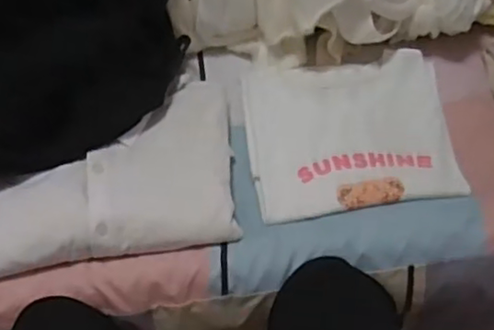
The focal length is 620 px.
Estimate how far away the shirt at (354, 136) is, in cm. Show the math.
Opposite edges: (248, 150), (445, 120)
Actual size ≈ 24.4 cm
Size in the image = √((445 − 248)² + (150 − 120)²) = 199 px
Distance from the camera = focal length × actual size ÷ size in the image = 620 × 24.4 ÷ 199 = 76.0 cm
